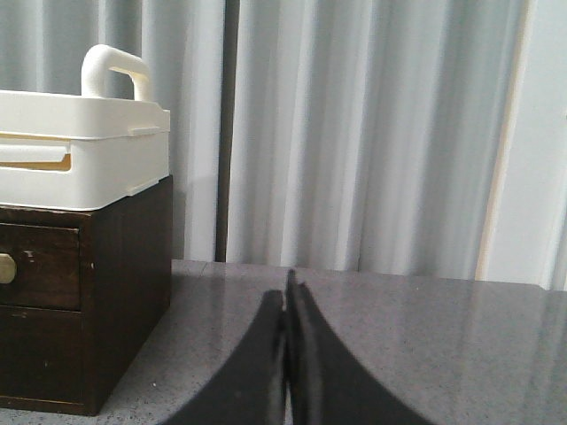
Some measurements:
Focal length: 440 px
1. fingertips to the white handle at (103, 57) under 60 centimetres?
yes
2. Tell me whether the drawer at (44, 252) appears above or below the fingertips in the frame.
above
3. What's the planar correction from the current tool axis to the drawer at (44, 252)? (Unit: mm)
left by 216 millimetres / down by 110 millimetres
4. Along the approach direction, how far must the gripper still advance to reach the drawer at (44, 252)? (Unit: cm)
25.4 centimetres
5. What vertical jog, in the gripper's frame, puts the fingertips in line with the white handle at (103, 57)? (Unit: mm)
up by 53 millimetres
